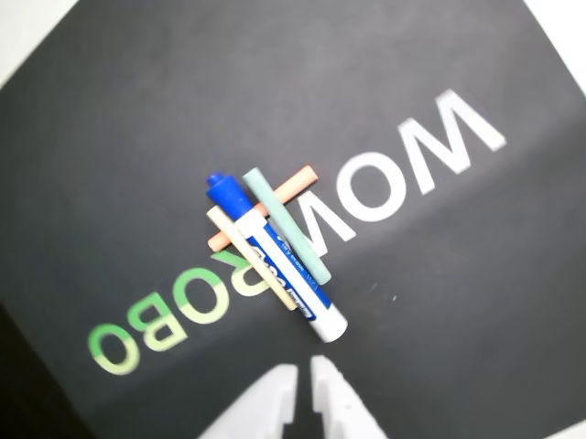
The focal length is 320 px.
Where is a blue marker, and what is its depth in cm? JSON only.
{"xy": [324, 317], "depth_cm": 18.7}
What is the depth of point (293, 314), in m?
0.210
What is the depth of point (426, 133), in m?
0.178
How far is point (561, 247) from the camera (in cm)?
18.0
